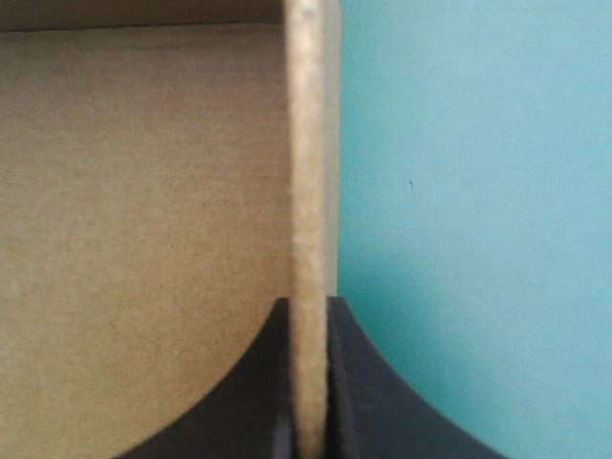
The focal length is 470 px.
What distance is the surface at x=558, y=438 from the camera at? Answer in a sentence.
It's about 29.3 centimeters away.

The surface at x=546, y=289 is how far from the camera? Answer in a sentence.
The surface at x=546, y=289 sits about 32.1 centimeters away.

How far into the scene is the surface at x=367, y=83, counting from the camera? Answer in a sentence.
It's roughly 40.8 centimeters from the lens.

Order the surface at x=399, y=71 and the surface at x=490, y=362 by distance to the camera: which is closest? Answer in a sentence.
The surface at x=490, y=362 is closer.

